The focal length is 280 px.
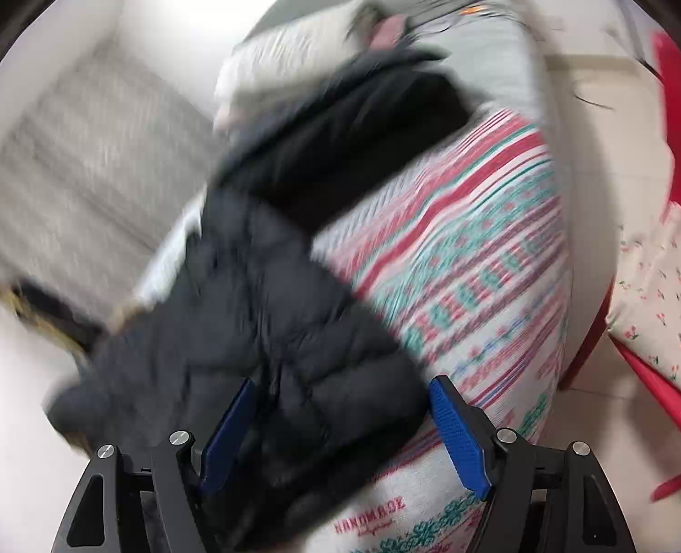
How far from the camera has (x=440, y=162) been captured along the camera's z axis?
0.22 m

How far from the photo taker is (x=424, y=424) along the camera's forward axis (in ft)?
0.35

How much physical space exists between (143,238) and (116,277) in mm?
438

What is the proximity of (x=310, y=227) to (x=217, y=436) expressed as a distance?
218mm

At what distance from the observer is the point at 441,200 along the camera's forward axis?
7.47 inches

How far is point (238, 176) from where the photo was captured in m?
0.26

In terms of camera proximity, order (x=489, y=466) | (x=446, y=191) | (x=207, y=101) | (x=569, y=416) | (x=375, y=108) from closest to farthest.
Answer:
(x=489, y=466)
(x=446, y=191)
(x=375, y=108)
(x=569, y=416)
(x=207, y=101)

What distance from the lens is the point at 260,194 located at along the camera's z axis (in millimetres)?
270

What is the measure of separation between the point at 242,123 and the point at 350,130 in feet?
5.29

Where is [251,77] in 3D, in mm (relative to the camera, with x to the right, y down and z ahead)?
(-461, -1057, 1138)

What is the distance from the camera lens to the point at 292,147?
0.25 m

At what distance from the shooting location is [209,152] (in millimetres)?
2497

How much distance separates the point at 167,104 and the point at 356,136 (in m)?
3.05

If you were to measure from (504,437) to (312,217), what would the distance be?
0.25 m

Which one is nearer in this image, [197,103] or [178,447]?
[178,447]

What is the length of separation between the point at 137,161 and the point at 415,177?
9.262 ft

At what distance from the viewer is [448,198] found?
0.19m

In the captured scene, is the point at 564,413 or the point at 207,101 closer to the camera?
the point at 564,413

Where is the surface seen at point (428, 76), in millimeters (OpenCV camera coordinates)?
(89, -210, 224)

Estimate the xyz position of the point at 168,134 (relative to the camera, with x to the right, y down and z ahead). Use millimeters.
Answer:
(-1704, -1471, 2145)

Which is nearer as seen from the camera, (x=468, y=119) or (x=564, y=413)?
(x=468, y=119)

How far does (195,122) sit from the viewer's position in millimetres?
2325

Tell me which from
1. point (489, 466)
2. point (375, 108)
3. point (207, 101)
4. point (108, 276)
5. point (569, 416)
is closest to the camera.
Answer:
point (489, 466)
